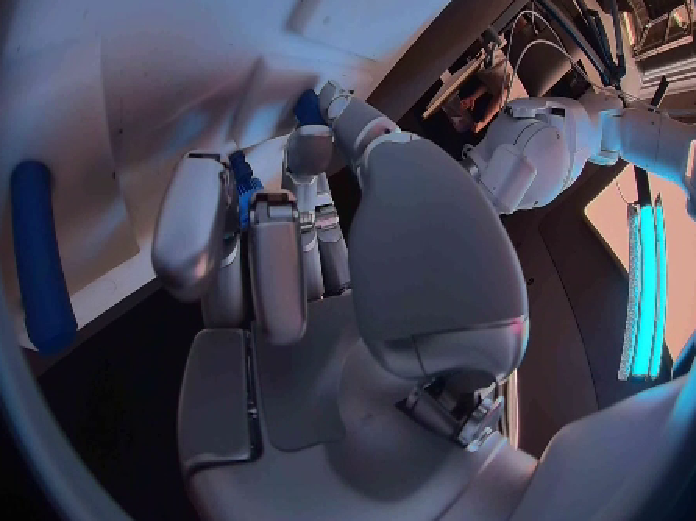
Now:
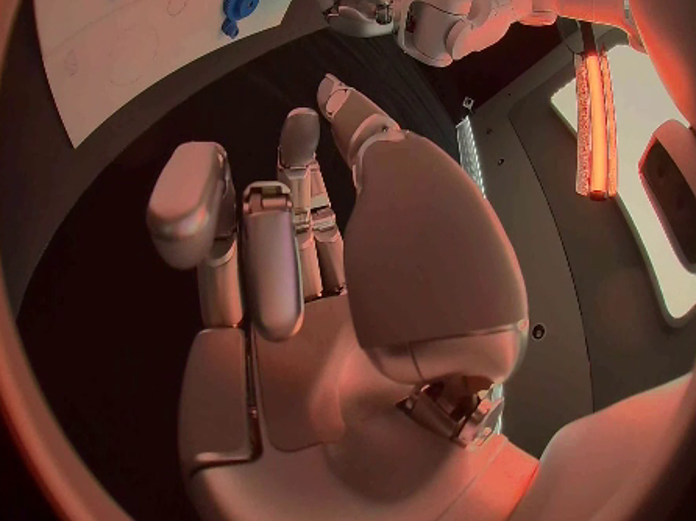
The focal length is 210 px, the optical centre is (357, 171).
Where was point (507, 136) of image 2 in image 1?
[537, 253]
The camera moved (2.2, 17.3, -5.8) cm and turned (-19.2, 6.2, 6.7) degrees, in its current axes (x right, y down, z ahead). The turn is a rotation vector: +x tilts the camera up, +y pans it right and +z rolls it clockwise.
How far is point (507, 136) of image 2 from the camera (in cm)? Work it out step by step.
In image 1: (537, 253)
Lens distortion: too large to triangulate
Estimated depth ≈ 190.7 cm
